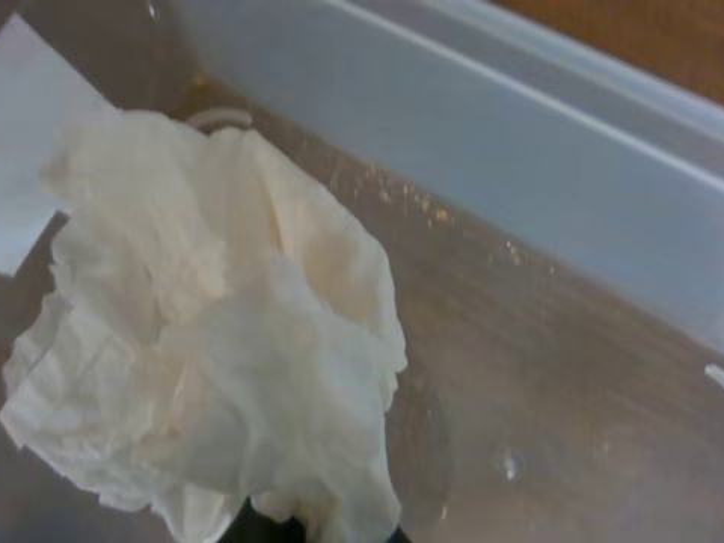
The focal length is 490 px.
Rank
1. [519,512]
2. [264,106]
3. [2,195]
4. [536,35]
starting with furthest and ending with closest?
[264,106] > [519,512] > [2,195] > [536,35]

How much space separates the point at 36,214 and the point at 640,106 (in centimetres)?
20.6

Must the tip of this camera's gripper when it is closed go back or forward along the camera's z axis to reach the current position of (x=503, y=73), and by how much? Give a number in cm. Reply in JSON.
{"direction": "forward", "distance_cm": 4.2}

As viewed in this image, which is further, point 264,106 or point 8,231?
point 264,106

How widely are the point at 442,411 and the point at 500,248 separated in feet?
0.232

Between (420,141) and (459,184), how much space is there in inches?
1.01

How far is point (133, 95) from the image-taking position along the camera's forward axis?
0.650ft

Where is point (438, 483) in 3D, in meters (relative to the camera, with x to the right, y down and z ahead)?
(0.029, 0.082, 0.192)

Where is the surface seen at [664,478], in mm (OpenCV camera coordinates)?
(113, 78, 193)

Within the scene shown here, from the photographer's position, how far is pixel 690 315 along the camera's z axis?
0.194 m

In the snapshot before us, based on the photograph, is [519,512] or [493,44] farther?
[519,512]

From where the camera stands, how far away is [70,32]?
15.7 centimetres

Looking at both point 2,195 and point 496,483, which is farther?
point 496,483

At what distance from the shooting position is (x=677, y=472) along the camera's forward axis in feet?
0.634

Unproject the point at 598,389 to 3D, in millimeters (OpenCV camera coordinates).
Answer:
(92, 46, 199)

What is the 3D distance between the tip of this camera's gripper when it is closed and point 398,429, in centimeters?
10.8

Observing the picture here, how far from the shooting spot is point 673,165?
0.135 meters

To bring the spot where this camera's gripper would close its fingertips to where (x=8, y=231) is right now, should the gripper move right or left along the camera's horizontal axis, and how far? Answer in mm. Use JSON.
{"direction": "left", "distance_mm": 124}

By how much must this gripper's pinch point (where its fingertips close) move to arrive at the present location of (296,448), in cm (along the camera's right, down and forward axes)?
(-0.2, -0.5, -1.5)

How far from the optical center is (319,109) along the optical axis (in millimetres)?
198

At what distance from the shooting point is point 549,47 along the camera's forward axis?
13.1 cm

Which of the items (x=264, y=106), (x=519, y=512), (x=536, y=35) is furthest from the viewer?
(x=264, y=106)

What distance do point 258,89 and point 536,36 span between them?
0.392 ft

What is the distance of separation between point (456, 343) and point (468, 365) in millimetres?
10

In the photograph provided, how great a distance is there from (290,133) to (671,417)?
0.632 ft

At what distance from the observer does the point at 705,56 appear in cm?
23.1

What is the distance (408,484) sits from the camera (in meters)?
0.192
